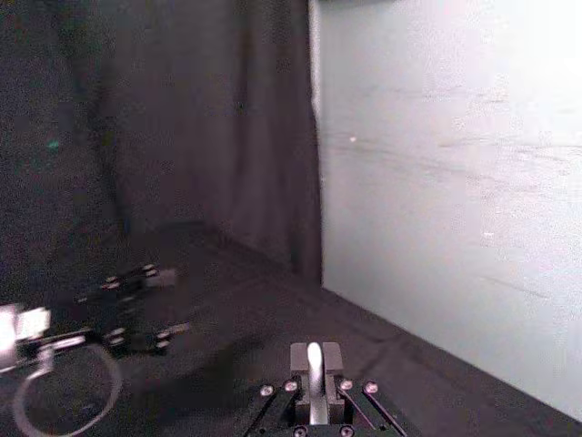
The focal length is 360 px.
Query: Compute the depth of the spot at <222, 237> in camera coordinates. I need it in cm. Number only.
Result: 79.7
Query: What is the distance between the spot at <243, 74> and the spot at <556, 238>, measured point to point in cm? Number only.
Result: 68.8
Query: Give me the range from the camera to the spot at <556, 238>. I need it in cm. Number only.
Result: 59.4
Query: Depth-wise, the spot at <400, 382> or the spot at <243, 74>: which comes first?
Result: spot at <400, 382>
